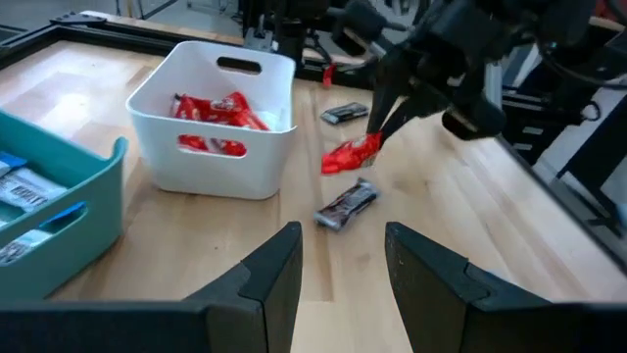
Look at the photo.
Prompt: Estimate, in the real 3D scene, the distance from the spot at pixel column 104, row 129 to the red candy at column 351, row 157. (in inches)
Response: 11.0

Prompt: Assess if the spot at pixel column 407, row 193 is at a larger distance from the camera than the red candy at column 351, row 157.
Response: Yes

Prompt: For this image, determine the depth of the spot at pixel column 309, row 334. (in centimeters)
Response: 21.6

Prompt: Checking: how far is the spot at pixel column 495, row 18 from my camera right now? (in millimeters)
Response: 239

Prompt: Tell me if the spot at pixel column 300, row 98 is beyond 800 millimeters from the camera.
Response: No

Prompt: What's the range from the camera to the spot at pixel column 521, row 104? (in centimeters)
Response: 64.7

